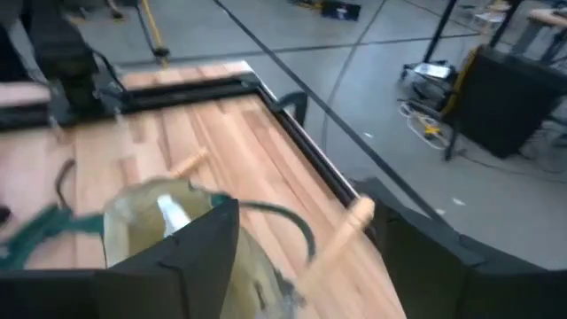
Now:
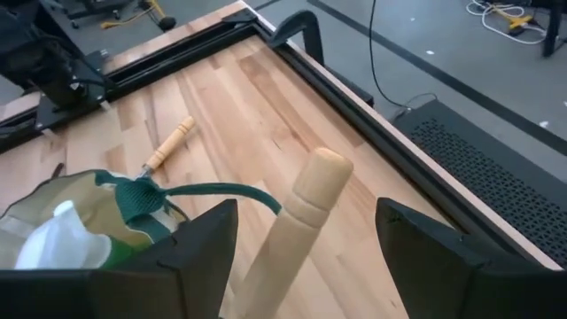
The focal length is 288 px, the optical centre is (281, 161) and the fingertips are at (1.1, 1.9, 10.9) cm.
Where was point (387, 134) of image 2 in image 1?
[353, 196]
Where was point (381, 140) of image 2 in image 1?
[348, 199]
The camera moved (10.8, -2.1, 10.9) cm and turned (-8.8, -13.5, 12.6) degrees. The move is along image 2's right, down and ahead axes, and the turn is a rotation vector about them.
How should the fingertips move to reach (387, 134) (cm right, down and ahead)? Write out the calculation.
Same point in image 1: (353, 196)
Lens distortion: small
With the camera's turn undone = (353, 196) rotated by (8.8, 13.5, -12.6) degrees = (432, 127)
Shift in x = 432 - 387 = 45 px
Pixels from centre = 432 - 281 = 151 px
Depth = (focal length * move right - pixels from centre * move ahead) / shift = (288 * 10.8 - 151 * 10.9) / 45 = (3110.4 - 1645.9) / 45 = 1464.5 / 45 = 32.5 cm
Right of the camera ≈ 12.1 cm
Down from the camera ≈ -3.0 cm
From the fingertips = (right, down, depth) - fingertips = (12.1, -3.0, 32.5) - (1.1, 1.9, 10.9) = (11.0, -4.9, 21.6) cm
Would the fingertips close on that exact spot? no
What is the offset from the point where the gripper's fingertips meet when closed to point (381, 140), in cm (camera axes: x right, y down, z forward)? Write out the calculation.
Same point in image 1: (348, 199)
Lens distortion: small
With the camera's turn undone = (348, 199) rotated by (8.8, 13.5, -12.6) degrees = (427, 131)
Shift in x = 427 - 381 = 46 px
Pixels from centre = 427 - 281 = 146 px
Depth = (focal length * move right - pixels from centre * move ahead) / shift = (288 * 10.8 - 146 * 10.9) / 46 = (3110.4 - 1591.4) / 46 = 1519 / 46 = 33.0 cm
Right of the camera = (x - centre x) * depth / focal length = (381 - 281) * 33.0 / 288 = 11.5 cm
Down from the camera = (y - centre y) * depth / focal length = (140 - 161) * 33.0 / 288 = -2.4 cm
From the fingertips = (right, down, depth) - fingertips = (11.5, -2.4, 33.0) - (1.1, 1.9, 10.9) = (10.4, -4.3, 22.1) cm
Would the fingertips close on that exact spot? no
